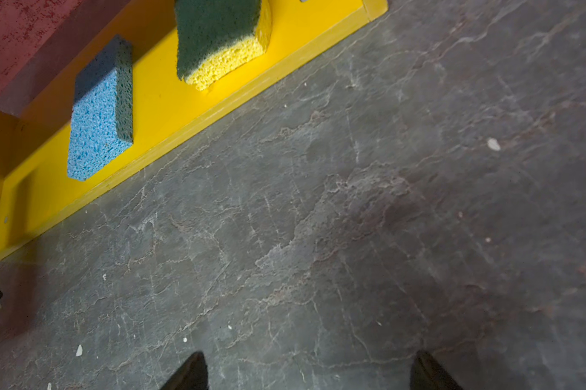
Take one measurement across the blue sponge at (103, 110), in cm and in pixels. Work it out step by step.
Physical span ~ 12.3 cm
Opposite edges: (98, 170), (109, 42)
Apparent span = sqrt((109 - 98)**2 + (170 - 42)**2) = 128 px
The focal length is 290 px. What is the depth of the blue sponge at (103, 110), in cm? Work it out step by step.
Distance from the camera = focal length * physical span / apparent span = 290 * 12.3 / 128 = 27.9 cm
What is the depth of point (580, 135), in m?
0.114
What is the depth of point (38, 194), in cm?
32.2
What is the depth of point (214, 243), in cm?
19.5
